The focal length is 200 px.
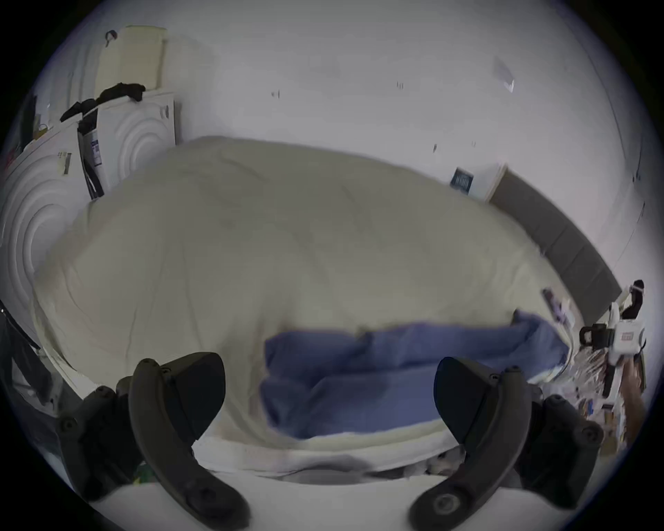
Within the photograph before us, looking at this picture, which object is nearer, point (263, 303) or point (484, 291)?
point (263, 303)

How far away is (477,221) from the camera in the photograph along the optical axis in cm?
74.9

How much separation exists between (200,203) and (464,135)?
1.432 metres

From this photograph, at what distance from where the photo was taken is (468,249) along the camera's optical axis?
1.665 ft

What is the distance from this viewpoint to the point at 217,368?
7.4 centimetres

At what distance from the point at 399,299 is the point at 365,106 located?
3.465ft

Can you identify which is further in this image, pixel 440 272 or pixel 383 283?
pixel 440 272

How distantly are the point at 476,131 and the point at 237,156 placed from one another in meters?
1.392

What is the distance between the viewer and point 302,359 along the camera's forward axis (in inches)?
8.03

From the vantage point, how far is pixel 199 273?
0.248 m

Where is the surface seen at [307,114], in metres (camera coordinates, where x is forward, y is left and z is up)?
(0.852, 0.136, 0.823)

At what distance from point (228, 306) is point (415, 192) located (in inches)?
31.29

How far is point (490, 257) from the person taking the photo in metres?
0.530

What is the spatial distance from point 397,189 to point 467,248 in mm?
349

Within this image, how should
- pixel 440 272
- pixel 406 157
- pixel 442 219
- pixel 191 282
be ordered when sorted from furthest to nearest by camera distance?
pixel 406 157 → pixel 442 219 → pixel 440 272 → pixel 191 282

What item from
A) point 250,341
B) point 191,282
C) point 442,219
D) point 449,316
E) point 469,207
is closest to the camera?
point 250,341

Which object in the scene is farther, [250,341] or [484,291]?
[484,291]

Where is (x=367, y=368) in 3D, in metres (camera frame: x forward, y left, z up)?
(0.214, -0.042, -0.123)

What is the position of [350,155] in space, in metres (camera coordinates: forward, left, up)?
(0.995, -0.101, 0.630)

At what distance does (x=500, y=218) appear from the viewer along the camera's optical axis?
99.4 centimetres

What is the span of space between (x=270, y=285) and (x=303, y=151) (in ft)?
2.675

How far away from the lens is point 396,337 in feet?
0.821

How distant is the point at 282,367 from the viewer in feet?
0.634
